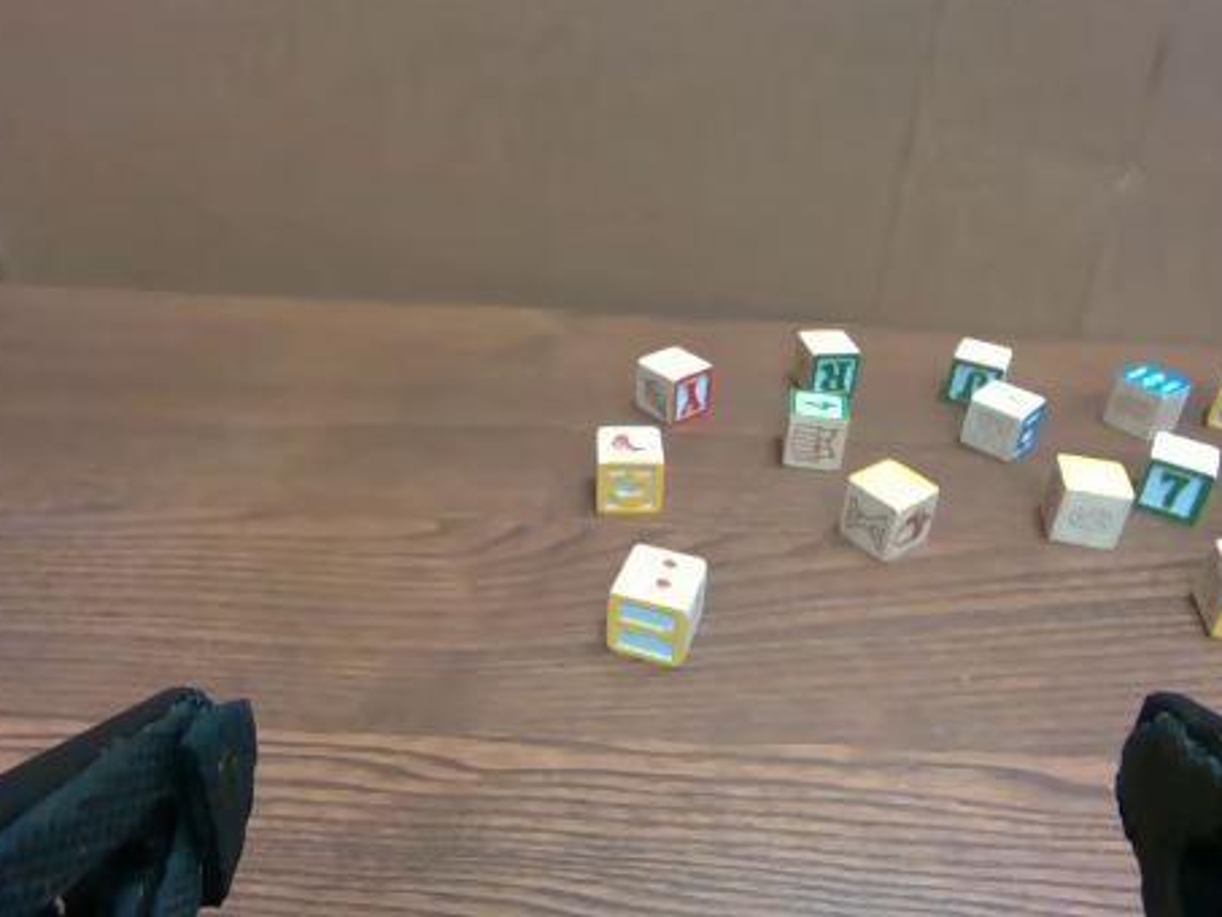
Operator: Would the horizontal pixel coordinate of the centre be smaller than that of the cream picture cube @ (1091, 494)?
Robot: yes
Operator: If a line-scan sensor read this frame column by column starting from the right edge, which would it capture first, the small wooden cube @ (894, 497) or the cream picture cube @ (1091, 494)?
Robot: the cream picture cube
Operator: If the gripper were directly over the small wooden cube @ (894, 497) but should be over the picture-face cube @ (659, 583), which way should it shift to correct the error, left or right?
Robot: left
